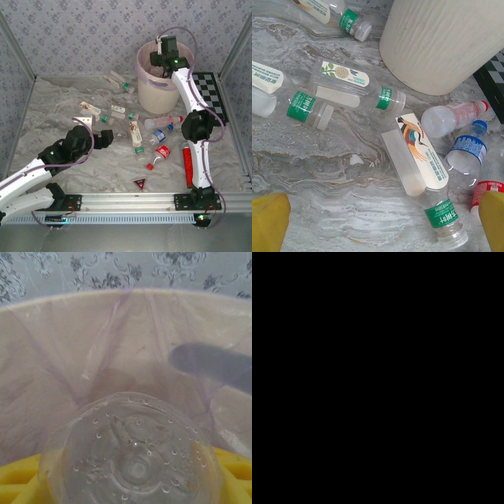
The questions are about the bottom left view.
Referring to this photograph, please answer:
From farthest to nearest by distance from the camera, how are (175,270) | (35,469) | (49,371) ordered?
1. (175,270)
2. (49,371)
3. (35,469)

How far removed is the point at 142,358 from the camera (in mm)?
133

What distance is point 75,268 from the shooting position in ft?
0.591

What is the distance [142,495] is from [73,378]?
0.266 feet

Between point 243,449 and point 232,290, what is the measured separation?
0.130m

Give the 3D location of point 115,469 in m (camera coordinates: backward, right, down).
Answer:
(-0.075, -0.004, 0.034)

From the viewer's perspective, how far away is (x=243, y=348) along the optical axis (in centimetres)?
12.0

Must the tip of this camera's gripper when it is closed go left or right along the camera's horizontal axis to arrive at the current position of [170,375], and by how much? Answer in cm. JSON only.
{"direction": "right", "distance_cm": 2.9}

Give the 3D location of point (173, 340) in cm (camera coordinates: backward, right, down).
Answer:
(-12.7, 2.9, -2.3)

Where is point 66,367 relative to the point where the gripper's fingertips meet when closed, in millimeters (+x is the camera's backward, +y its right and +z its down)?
(-32, -37, -42)

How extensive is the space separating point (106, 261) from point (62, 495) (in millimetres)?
173

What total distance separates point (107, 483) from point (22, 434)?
0.286 ft

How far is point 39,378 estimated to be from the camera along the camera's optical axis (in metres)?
0.122

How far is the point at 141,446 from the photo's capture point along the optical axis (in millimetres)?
80

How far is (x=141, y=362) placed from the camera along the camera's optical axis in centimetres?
13.5

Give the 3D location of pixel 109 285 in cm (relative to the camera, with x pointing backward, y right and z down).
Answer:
(-18.8, -1.5, -8.6)

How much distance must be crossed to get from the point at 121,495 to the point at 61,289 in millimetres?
192

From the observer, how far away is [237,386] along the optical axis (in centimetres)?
13.2

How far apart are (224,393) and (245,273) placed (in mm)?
101

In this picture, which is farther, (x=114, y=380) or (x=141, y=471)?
(x=114, y=380)

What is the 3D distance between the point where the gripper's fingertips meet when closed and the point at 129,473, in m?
0.018

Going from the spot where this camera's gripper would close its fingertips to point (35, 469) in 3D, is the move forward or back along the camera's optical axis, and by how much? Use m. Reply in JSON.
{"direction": "back", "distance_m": 0.023}

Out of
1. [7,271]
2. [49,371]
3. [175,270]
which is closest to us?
[49,371]

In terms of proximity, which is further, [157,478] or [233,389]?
[233,389]

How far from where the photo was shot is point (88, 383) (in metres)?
0.133

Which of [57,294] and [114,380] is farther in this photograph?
[57,294]

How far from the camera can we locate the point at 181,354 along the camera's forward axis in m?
0.131
